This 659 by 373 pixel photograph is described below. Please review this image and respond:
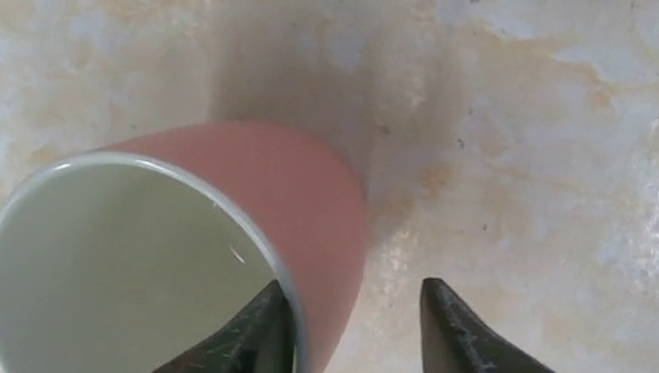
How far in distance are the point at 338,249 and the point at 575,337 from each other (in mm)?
108

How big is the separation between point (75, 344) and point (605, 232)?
0.17 m

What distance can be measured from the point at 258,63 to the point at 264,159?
78 mm

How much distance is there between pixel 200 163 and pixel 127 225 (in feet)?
0.19

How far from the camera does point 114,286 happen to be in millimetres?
179

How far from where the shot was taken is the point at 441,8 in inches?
8.12

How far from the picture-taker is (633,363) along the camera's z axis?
21.5 centimetres

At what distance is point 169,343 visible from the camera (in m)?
0.19

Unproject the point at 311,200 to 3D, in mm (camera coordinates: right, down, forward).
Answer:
(-4, 4, 160)

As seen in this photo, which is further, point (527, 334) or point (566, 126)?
point (527, 334)

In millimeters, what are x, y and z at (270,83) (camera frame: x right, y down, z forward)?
(-21, -37, 229)

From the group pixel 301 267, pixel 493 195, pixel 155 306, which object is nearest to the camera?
pixel 301 267

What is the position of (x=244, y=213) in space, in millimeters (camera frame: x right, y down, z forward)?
(-16, 5, 123)

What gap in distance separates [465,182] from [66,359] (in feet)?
0.44

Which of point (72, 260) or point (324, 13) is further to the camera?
point (324, 13)

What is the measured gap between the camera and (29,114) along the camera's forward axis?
0.851 ft

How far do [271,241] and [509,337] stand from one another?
0.443ft

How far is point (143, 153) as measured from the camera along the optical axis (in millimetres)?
132

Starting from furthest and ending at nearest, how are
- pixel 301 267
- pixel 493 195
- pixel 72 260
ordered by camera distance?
pixel 493 195 > pixel 72 260 > pixel 301 267

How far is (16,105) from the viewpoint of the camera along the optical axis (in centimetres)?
26.0

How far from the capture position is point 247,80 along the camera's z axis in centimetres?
23.1

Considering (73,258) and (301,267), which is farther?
(73,258)

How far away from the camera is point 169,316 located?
19.5 centimetres
